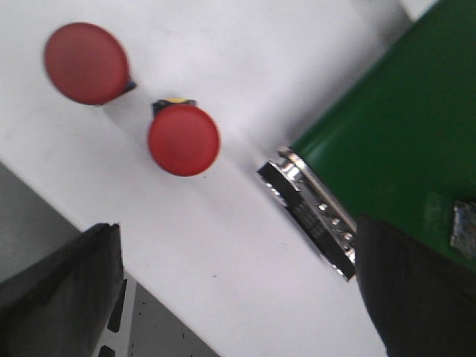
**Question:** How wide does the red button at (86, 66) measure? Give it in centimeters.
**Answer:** ~3.6 centimeters

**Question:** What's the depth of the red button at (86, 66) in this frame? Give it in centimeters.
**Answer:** ~17.4 centimeters

